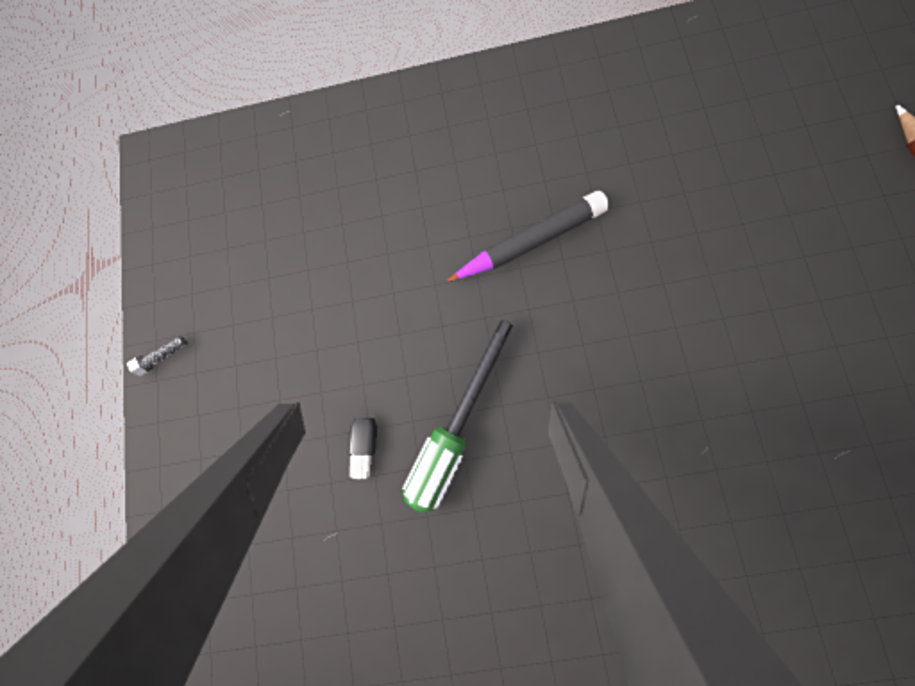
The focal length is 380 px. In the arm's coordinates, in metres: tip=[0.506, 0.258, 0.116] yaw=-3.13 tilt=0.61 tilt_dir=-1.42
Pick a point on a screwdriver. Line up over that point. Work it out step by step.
Screwdriver: pixel (447, 442)
Where the gripper would land, going straight down: (455, 411)
Offset right in the image ~ -0.004 m
Offset up in the image ~ -0.019 m
Image right, in the arm's axes = (cos(yaw), sin(yaw)) = (cos(-3.13), sin(-3.13)) = (-1.000, -0.012)
Image up, in the arm's axes = (-sin(yaw), cos(yaw)) = (0.012, -1.000)
Move = offset right * image right + offset up * image up = -0.004 * (-1.000, -0.012) + (-0.019) * (0.012, -1.000) = (0.004, 0.019) m
Goal = tip + move = (0.506, 0.258) + (0.004, 0.019) = (0.510, 0.277) m
Distance to move = sqrt(0.004**2 + 0.019**2) = 0.019 m
Lined up before moving (within 0.02 m)? 0.019 < 0.02, so yes
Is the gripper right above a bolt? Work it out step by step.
Bolt: pixel (156, 356)
Where the gripper would land, going straight down: (455, 411)
Offset right in the image ~ -0.228 m
Offset up in the image ~ 0.043 m
Image right, in the arm's axes = (cos(yaw), sin(yaw)) = (cos(-3.13), sin(-3.13)) = (-1.000, -0.012)
Image up, in the arm's axes = (-sin(yaw), cos(yaw)) = (0.012, -1.000)
Move = offset right * image right + offset up * image up = -0.228 * (-1.000, -0.012) + 0.043 * (0.012, -1.000) = (0.229, -0.040) m
Goal = tip + move = (0.506, 0.258) + (0.229, -0.040) = (0.735, 0.218) m
Distance to move = sqrt(0.229**2 + (-0.040)**2) = 0.232 m
Lined up (within 0.02 m)? 0.232 >= 0.02, so no
